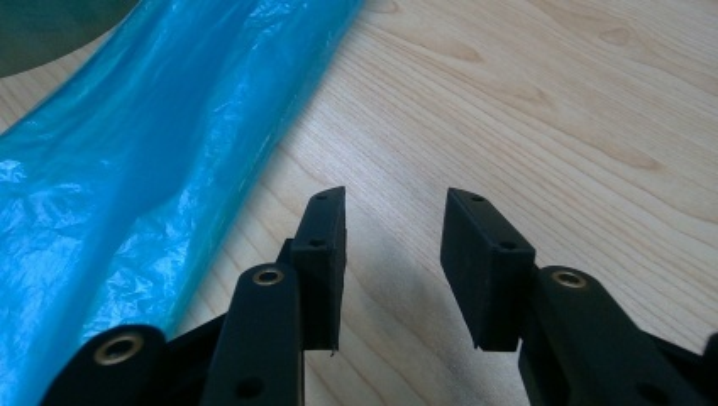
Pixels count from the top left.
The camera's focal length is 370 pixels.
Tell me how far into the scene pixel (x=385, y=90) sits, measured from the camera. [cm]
around 16.0 centimetres
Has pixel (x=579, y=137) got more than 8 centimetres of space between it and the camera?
yes
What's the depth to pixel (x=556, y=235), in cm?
around 12.9 centimetres
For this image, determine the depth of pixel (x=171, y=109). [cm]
around 14.8 centimetres
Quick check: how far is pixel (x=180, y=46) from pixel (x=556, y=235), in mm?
around 173 millimetres
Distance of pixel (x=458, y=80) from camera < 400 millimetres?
yes
